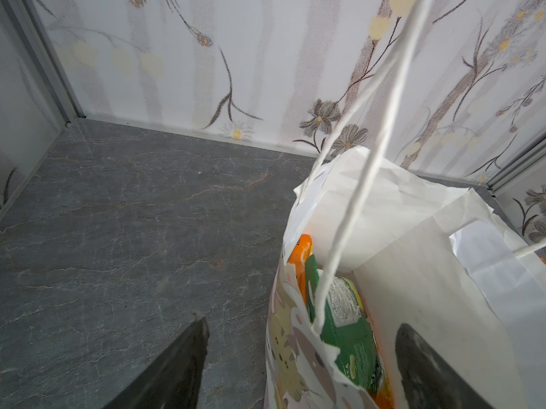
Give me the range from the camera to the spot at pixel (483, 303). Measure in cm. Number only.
17.8
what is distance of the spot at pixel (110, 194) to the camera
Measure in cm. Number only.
40.5
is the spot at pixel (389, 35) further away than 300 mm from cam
yep
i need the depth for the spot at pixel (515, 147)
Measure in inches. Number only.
24.3
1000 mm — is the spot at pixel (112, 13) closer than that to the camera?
yep
